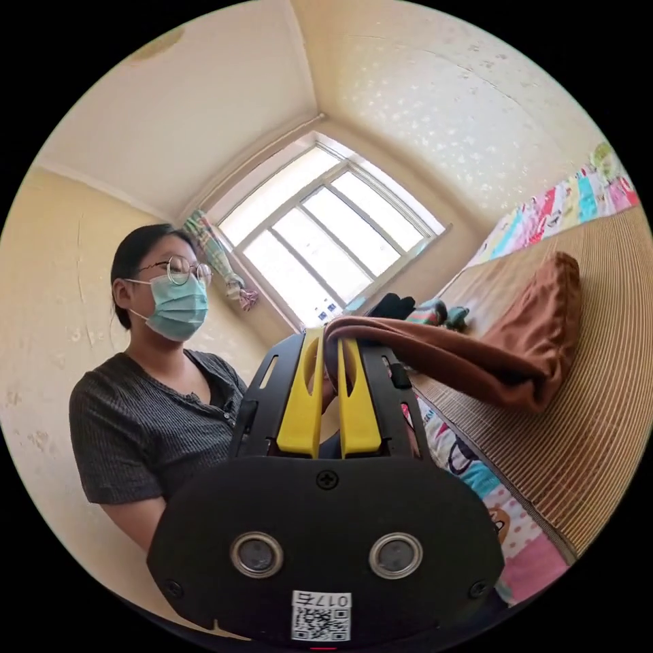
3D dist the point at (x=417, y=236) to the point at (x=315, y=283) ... 1.14 m
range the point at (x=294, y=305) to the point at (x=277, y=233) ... 0.79 m
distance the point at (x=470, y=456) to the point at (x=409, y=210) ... 2.08 m
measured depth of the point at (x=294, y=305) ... 1.77 m
